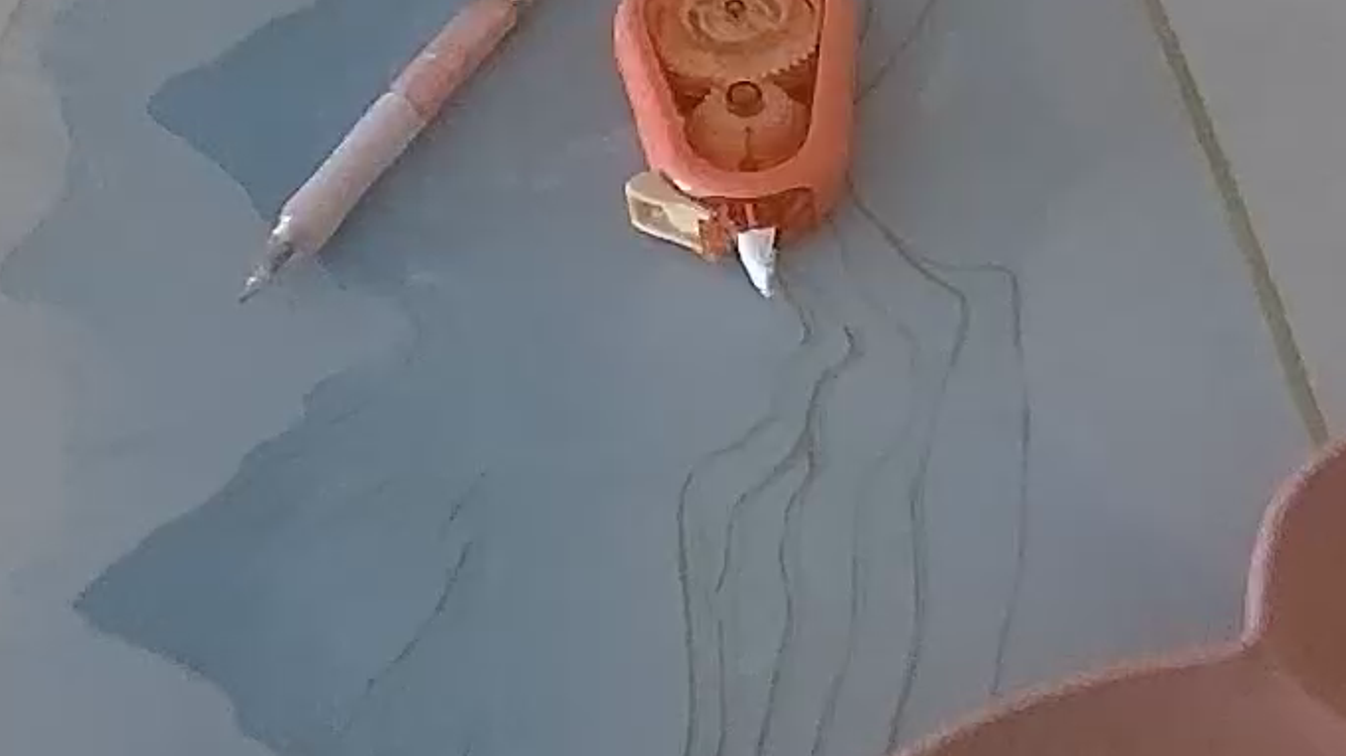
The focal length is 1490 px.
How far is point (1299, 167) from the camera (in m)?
0.294
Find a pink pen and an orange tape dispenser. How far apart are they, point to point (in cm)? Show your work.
Pink pen: at (430, 82), depth ~ 30.1 cm
Orange tape dispenser: at (727, 36), depth ~ 29.5 cm
Difference across the image ~ 6.5 cm
Depth difference = 30.1 - 29.5 = 0.6 cm
Straight-line distance = sqrt(difference across the image**2 + depth difference**2) = sqrt(6.5**2 + 0.6**2) = 6.5 cm
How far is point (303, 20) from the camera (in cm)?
32.7
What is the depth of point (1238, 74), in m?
0.310
